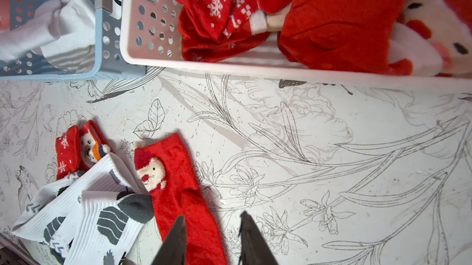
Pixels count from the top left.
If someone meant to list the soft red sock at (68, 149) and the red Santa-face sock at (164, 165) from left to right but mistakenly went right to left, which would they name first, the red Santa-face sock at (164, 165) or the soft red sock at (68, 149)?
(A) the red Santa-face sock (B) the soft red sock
A
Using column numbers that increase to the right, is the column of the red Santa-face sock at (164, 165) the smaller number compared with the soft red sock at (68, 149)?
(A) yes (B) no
B
